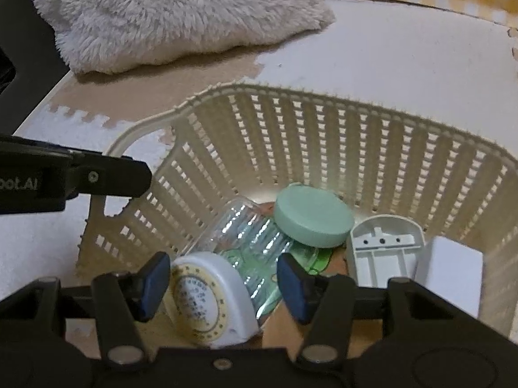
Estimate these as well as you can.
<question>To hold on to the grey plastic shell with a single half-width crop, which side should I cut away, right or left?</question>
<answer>left</answer>
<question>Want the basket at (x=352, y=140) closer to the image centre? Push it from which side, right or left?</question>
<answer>right</answer>
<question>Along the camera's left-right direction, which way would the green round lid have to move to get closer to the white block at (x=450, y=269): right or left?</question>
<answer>right</answer>
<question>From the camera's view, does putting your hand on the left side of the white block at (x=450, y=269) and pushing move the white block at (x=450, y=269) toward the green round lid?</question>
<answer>no</answer>
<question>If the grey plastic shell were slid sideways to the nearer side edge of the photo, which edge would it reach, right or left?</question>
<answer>right</answer>
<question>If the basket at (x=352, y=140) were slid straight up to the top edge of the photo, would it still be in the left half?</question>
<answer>no</answer>
